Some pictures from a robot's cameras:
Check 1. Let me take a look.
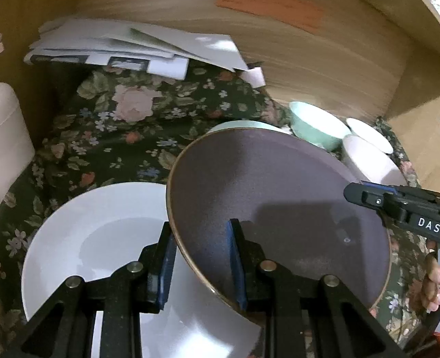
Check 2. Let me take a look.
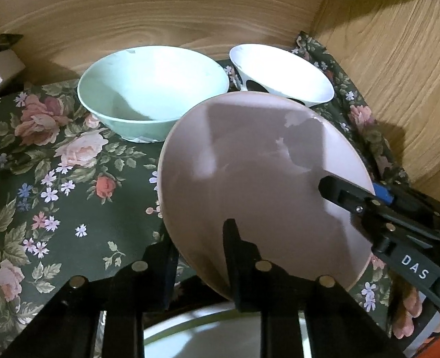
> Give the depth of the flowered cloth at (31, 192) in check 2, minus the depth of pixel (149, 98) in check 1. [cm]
-11.5 centimetres
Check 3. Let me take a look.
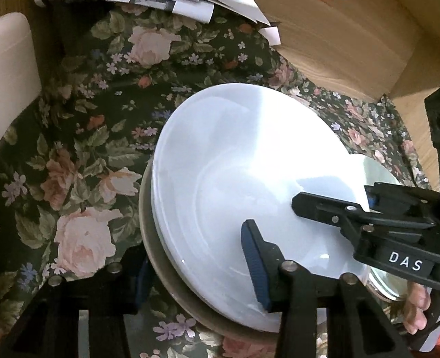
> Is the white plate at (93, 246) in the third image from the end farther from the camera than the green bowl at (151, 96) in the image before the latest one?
no
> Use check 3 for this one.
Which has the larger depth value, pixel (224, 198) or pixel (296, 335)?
pixel (224, 198)
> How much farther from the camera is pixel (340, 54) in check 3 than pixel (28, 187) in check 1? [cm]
23.2 centimetres
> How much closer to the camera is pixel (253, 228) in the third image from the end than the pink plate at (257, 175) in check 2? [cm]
2.7 centimetres
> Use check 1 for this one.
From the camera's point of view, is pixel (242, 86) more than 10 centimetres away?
yes
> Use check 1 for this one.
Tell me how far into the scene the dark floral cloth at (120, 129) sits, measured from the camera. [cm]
roughly 25.3 centimetres
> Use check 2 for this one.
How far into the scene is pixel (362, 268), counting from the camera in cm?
roughly 10.3 centimetres
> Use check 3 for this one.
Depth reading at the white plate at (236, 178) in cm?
roughly 14.9 centimetres
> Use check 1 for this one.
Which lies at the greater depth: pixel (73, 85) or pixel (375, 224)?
pixel (73, 85)
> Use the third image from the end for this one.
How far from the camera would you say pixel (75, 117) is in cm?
roughly 21.6 centimetres
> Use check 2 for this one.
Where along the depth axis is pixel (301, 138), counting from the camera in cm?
roughly 17.5 centimetres
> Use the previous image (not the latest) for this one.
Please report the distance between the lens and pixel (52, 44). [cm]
roughly 13.6 centimetres
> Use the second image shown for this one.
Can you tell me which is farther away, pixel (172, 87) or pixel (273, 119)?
pixel (172, 87)
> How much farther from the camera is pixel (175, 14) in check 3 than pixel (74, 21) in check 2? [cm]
5.3 centimetres
